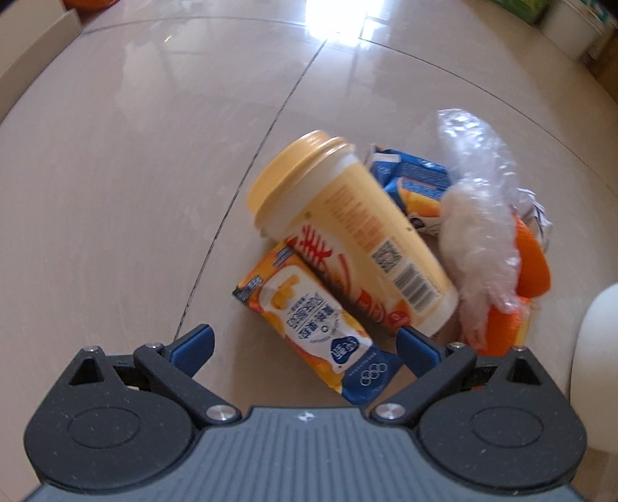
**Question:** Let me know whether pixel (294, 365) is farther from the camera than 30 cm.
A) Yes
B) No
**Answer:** B

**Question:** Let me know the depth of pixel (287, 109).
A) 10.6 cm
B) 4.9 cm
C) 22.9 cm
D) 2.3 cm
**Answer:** C

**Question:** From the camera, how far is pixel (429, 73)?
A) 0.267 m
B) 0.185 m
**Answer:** A

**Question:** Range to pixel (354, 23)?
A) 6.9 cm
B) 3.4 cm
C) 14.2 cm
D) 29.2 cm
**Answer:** D

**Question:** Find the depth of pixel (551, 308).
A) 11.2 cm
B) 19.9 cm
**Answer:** B

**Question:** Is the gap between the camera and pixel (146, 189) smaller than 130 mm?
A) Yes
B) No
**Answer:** B

